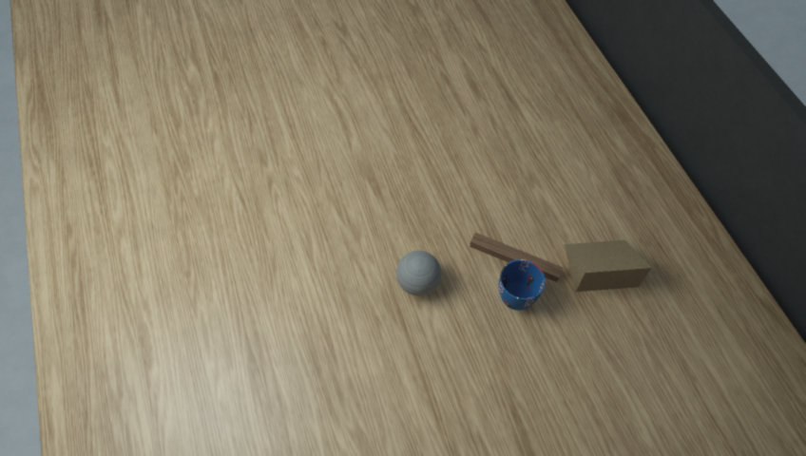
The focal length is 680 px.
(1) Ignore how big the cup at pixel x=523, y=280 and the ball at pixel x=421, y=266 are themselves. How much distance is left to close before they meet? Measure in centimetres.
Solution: 8
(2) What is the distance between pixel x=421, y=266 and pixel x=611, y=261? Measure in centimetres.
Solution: 28
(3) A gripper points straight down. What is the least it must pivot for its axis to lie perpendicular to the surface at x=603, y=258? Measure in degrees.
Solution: 37
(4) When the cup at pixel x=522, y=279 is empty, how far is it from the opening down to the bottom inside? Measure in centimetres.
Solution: 5
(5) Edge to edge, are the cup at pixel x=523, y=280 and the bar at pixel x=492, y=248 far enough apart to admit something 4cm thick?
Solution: No.
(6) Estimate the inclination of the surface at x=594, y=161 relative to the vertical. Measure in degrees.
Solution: 90
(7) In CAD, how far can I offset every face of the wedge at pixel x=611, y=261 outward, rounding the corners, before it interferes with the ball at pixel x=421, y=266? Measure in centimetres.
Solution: 20
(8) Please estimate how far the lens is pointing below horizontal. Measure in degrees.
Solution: 59
